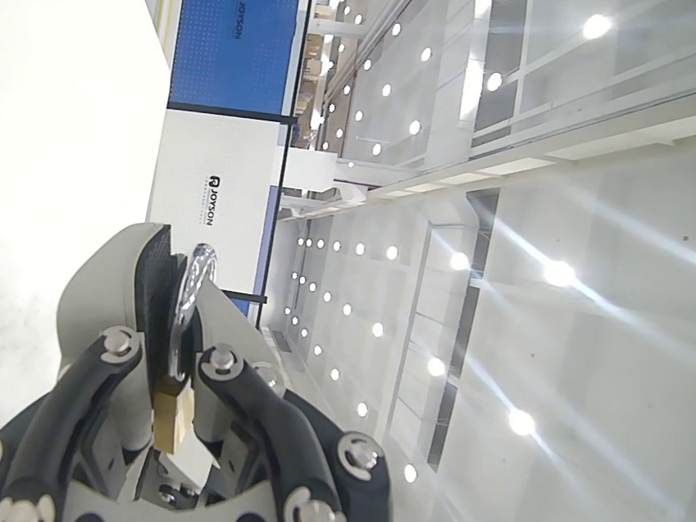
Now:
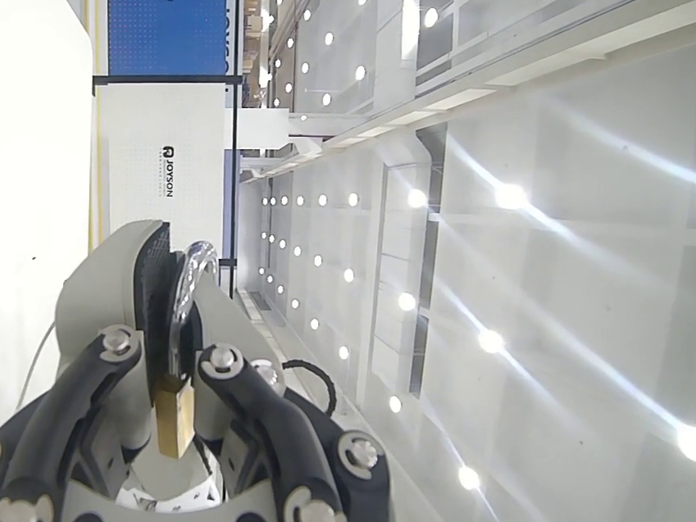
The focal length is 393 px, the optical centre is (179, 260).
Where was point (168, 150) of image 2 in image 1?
[214, 180]
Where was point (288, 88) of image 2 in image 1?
[339, 133]
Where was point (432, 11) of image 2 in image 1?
[496, 75]
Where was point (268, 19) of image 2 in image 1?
[327, 64]
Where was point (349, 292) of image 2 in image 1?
[376, 347]
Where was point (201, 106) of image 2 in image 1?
[251, 142]
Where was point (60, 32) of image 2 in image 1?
[148, 66]
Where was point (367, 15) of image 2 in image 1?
[428, 72]
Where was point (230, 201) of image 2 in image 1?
[268, 238]
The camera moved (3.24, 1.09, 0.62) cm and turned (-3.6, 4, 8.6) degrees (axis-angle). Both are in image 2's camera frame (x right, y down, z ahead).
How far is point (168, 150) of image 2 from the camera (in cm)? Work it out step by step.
In image 1: (214, 180)
Lens distortion: small
With the camera's turn undone = (214, 180) rotated by (3.6, -4, -8.6) degrees = (173, 152)
Parallax in x = 173 − 168 = 5 px, too small to triangulate
Depth ≈ 303.3 cm
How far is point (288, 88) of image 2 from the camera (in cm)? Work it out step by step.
In image 1: (339, 133)
Lens distortion: small
With the camera's turn undone = (339, 133) rotated by (3.6, -4, -8.6) degrees = (289, 88)
Parallax in x = 289 − 288 = 1 px, too small to triangulate
Depth ≈ 644.3 cm
